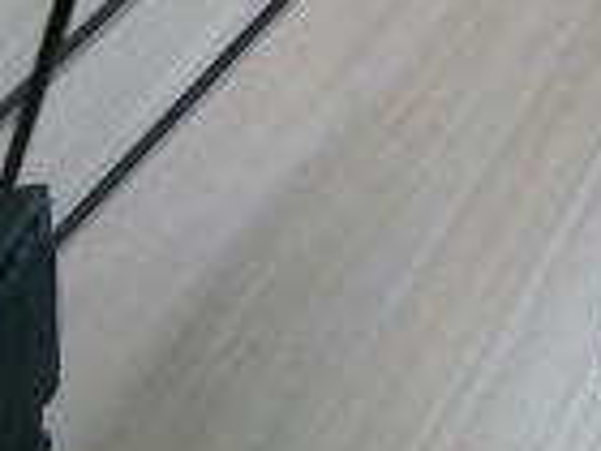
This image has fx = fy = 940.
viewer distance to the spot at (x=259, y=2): 9.9 inches
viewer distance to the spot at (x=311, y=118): 9.5 inches
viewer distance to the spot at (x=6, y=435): 3.1 inches
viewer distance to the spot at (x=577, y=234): 9.6 inches
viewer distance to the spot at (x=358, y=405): 8.6 inches
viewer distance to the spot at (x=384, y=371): 8.7 inches
